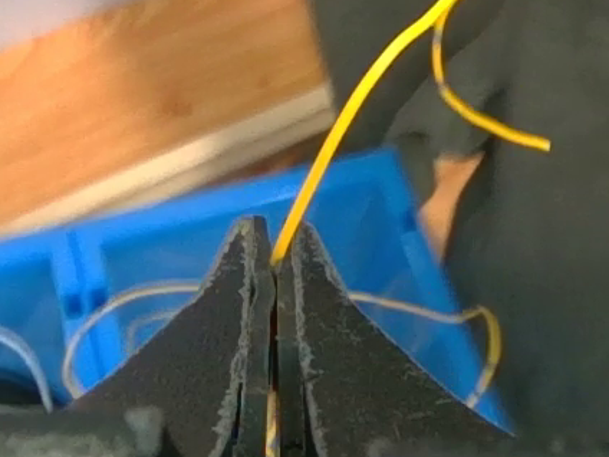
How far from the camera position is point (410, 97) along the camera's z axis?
43.3 centimetres

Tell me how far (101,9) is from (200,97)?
0.090m

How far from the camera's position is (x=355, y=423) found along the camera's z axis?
0.075 meters

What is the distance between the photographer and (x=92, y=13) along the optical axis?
585mm

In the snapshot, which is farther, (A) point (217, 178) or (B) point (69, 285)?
(A) point (217, 178)

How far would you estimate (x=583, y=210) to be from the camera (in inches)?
14.12

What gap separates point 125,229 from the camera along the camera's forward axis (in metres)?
0.406

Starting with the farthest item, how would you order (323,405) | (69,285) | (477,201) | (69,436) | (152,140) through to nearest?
(152,140), (477,201), (69,285), (323,405), (69,436)

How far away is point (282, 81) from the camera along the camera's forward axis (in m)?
0.579

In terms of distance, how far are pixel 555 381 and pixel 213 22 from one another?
1.024 ft

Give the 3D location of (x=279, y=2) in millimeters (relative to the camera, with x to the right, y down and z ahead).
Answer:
(-17, -150, 606)

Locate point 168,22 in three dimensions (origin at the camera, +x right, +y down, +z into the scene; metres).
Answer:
(-0.088, -0.133, 0.590)

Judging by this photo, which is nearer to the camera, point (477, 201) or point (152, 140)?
point (477, 201)

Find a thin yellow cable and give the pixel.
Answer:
(351,108)

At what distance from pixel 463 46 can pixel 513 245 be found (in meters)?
0.089

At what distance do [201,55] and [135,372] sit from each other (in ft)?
1.680

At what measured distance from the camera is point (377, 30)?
1.472 feet

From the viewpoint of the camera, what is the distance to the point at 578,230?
368mm
